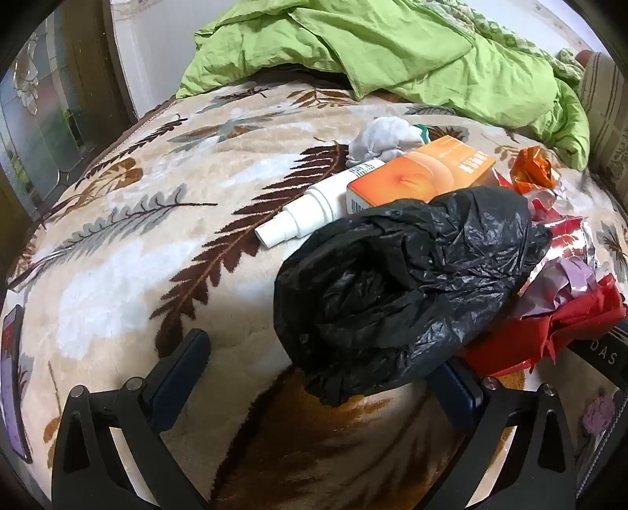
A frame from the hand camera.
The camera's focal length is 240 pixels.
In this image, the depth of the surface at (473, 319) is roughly 6.3 centimeters.
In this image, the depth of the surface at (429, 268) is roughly 6.5 centimeters.
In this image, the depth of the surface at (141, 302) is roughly 11.6 centimeters.
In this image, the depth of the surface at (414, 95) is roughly 35.4 centimeters.
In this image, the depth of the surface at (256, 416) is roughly 8.2 centimeters.
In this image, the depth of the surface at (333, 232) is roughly 6.9 centimeters.
